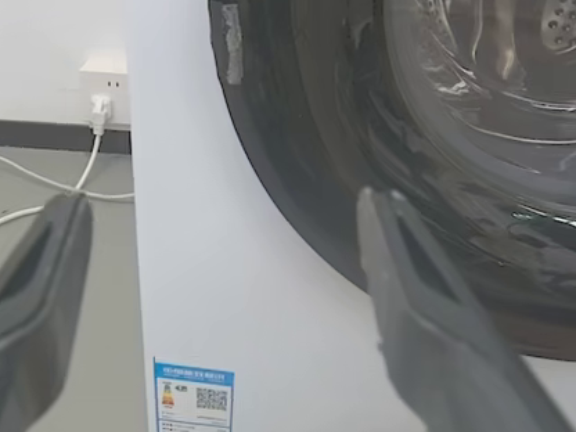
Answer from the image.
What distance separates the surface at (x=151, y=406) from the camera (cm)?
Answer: 63.4
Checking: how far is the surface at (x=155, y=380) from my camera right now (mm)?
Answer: 606
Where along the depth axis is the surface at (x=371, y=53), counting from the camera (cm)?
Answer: 40.8
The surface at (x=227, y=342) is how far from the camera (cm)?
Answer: 57.3
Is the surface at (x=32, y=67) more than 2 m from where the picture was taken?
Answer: No.
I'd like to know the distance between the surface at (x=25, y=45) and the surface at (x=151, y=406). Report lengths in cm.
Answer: 71.5
